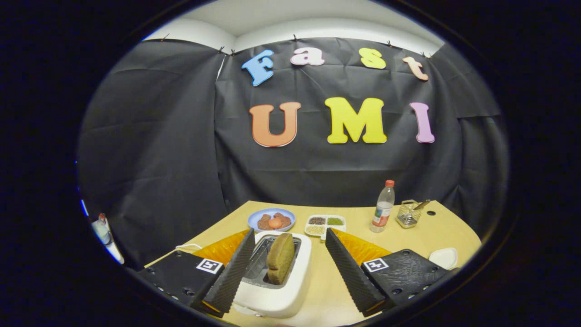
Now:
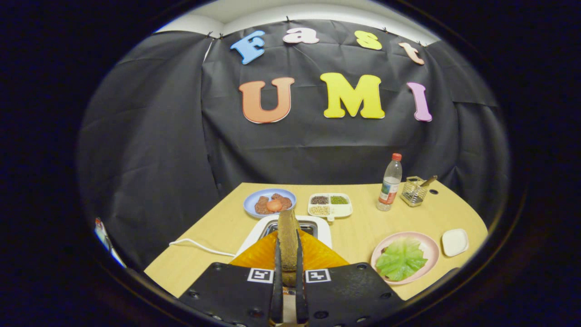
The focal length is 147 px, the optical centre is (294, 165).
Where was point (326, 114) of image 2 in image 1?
[329, 140]
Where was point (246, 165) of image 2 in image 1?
[253, 185]
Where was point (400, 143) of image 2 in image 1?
[401, 166]
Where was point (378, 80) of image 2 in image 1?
[381, 102]
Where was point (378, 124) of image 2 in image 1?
[380, 148]
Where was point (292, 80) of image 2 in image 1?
[298, 105]
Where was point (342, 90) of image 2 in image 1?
[345, 115]
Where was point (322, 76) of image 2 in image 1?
[327, 101]
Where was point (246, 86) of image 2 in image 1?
[256, 109]
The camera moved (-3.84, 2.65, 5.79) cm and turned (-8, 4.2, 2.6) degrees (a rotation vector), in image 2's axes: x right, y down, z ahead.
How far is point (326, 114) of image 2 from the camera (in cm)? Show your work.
In image 1: (329, 140)
Lens distortion: too large to triangulate
Depth by eye ≈ 73.1 cm
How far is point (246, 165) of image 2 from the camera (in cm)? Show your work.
In image 1: (253, 185)
Lens distortion: small
Corrected for the turn = (253, 185) rotated by (8, -4.2, -2.6) degrees = (242, 167)
Parallax in x = 242 − 246 = -4 px, too small to triangulate
Depth by eye ≈ 83.0 cm
